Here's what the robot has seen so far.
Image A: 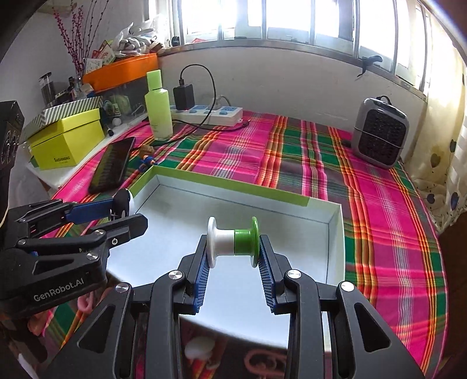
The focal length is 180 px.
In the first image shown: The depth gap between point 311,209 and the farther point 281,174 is seventy-four millimetres.
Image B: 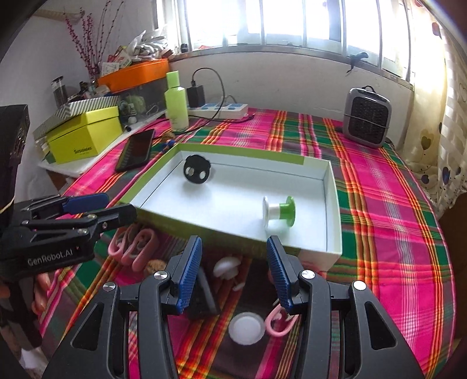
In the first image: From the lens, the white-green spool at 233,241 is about one hundred three millimetres away.
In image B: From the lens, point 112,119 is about four hundred twenty-four millimetres away.
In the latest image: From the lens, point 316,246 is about one hundred sixty-eight millimetres away.
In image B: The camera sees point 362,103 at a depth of two hundred seventy-nine millimetres.
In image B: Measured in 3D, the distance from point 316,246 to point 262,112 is four hundred thirty-six millimetres.
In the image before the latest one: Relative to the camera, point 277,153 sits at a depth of three hundred two millimetres.
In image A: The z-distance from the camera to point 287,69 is four hundred ten millimetres.
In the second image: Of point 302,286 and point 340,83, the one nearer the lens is point 302,286.
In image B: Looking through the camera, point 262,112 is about four hundred eighty-seven millimetres away.
